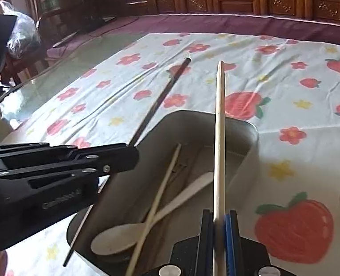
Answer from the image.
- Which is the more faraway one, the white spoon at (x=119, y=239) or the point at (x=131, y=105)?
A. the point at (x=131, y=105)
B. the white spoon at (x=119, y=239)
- A.
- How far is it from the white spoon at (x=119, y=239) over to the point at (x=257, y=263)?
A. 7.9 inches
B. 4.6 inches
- A.
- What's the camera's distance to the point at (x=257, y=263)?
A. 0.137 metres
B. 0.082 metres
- B.
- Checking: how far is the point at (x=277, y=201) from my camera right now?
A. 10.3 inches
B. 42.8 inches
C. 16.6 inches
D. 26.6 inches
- A.
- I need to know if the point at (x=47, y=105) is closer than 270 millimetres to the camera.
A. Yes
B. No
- B.
